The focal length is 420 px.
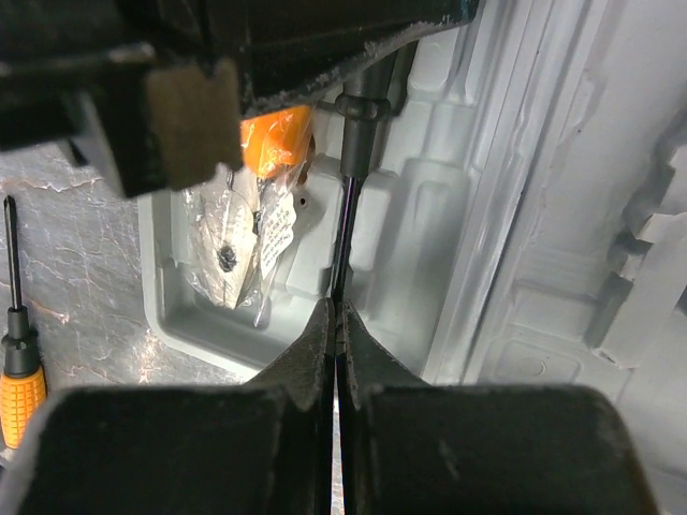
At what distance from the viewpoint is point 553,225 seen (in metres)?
0.134

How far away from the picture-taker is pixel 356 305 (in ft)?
0.512

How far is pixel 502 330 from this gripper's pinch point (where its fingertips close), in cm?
6.1

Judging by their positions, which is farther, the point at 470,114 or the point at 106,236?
the point at 106,236

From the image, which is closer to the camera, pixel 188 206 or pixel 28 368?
pixel 188 206

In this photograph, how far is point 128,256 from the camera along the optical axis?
0.202 metres

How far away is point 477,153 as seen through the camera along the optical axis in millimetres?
120

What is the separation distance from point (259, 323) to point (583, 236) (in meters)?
0.122

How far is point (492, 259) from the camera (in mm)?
126

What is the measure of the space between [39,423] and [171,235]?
14.3cm

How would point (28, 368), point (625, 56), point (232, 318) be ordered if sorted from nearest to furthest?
point (625, 56) < point (232, 318) < point (28, 368)

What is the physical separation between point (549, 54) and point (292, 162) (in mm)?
76

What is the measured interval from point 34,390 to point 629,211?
0.312 meters

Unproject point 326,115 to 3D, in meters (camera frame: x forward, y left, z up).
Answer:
(0.132, 0.005, 0.045)

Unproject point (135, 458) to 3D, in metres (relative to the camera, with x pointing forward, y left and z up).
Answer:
(0.031, 0.015, -0.015)

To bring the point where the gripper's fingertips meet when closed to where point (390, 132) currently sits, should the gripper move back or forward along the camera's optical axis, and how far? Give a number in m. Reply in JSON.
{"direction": "back", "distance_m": 0.021}

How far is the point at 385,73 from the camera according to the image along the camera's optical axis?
107 mm

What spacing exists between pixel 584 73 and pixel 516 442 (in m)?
0.122

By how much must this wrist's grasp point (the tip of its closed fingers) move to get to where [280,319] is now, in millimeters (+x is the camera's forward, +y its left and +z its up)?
(18, 22, -6)

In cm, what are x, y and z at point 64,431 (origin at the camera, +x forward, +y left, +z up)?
(3.2, 2.2, -1.3)

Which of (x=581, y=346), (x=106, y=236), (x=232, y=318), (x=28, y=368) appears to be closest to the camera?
(x=581, y=346)

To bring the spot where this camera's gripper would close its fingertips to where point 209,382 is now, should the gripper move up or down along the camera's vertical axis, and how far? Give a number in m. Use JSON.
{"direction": "down", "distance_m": 0.045}

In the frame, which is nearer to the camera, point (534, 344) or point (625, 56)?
point (625, 56)

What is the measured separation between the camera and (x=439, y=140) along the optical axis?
12.6 cm

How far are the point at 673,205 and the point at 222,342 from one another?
158 millimetres

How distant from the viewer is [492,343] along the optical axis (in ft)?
0.509

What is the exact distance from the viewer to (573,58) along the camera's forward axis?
108 millimetres
